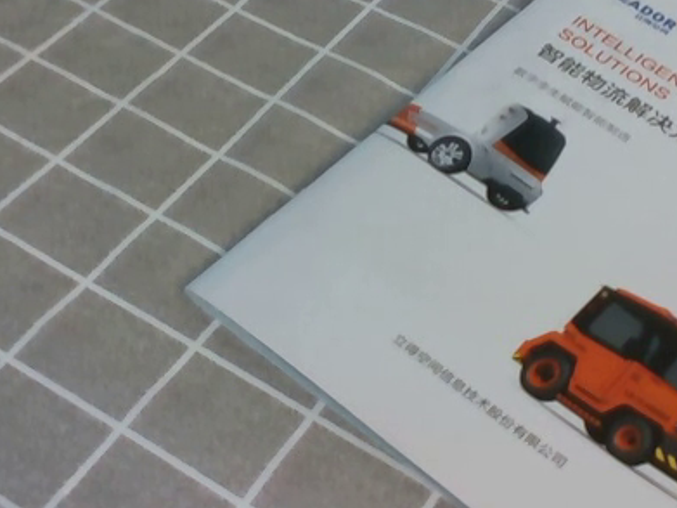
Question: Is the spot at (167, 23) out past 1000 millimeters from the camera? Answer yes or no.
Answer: No.

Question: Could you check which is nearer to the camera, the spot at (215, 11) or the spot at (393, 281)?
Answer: spot at (393, 281)

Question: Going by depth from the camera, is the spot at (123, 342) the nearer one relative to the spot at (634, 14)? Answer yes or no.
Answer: Yes.

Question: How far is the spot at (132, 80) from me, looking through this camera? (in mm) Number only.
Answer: 446

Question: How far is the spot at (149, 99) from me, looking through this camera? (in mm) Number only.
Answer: 440

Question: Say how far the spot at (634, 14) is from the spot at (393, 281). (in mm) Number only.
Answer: 203

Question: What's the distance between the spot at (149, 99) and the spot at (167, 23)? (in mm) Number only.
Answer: 49

